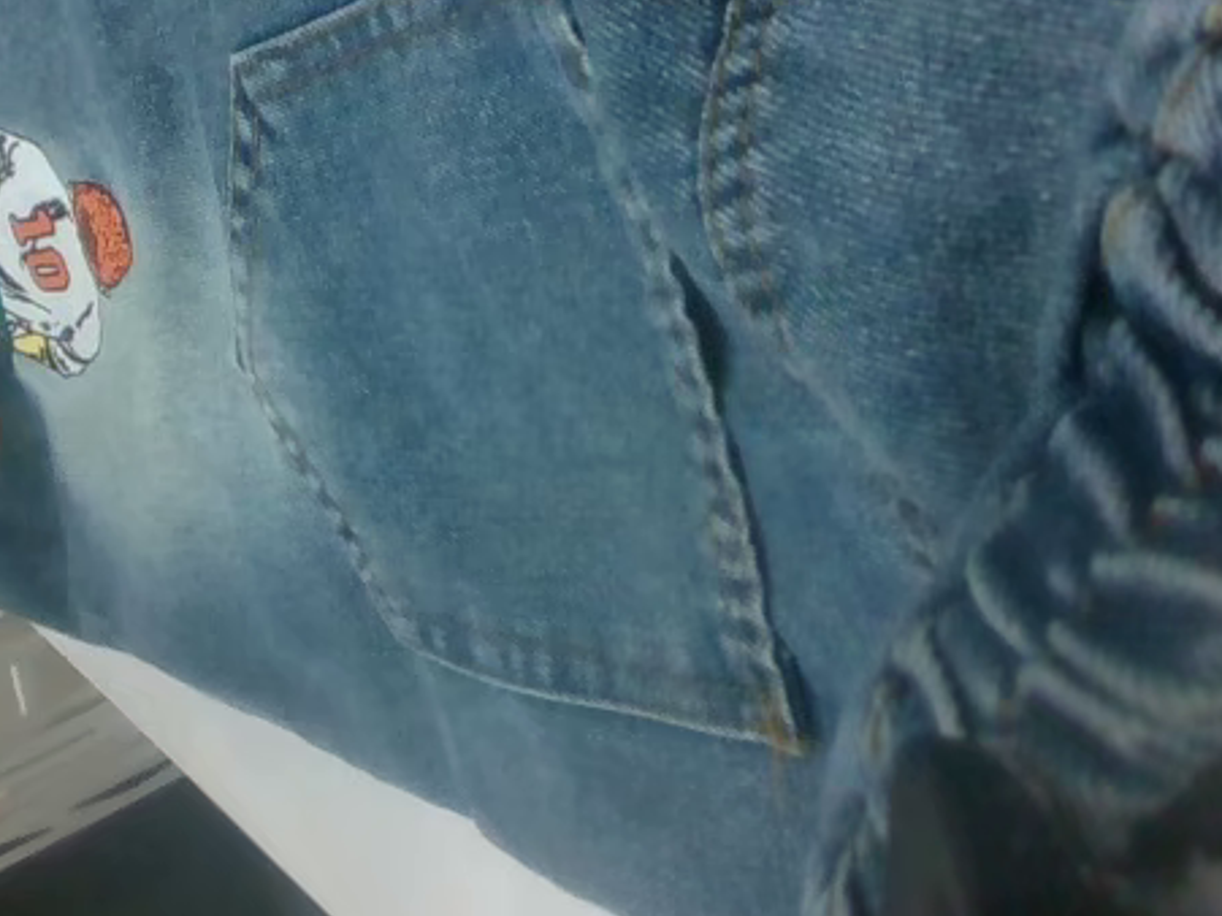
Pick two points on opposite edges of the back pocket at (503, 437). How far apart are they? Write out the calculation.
True size ≈ 12.2 cm
Opposite edges: (336, 11), (608, 705)
Size in pixels = sqrt((608 - 336)^2 + (705 - 11)^2) = 745 px
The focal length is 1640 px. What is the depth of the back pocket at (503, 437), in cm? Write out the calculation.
Depth = focal length * true size / size in pixels = 1640 * 12.2 / 745 = 26.9 cm
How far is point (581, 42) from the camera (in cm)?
21.7
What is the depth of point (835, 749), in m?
0.227
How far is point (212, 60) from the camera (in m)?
0.307
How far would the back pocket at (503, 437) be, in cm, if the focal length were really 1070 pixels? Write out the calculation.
Depth = focal length * true size / size in pixels = 1070 * 12.2 / 745 = 17.5 cm
